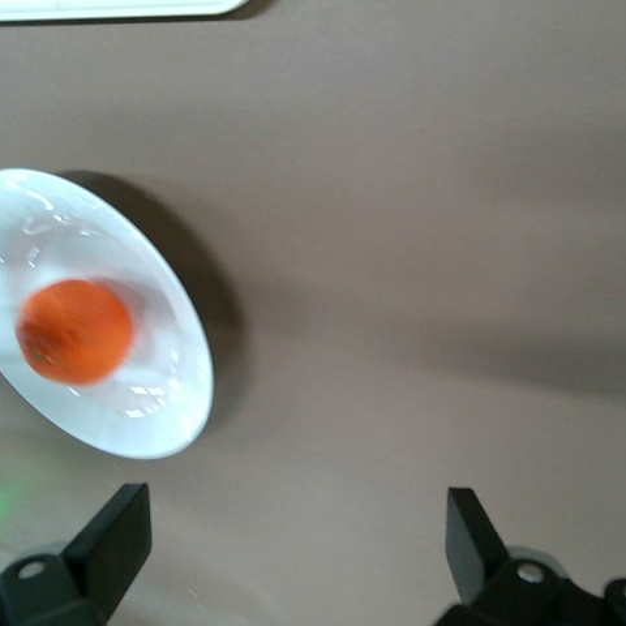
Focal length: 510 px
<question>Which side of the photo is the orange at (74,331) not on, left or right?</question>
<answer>right</answer>
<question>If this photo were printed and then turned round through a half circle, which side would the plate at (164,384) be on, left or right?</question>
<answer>right</answer>
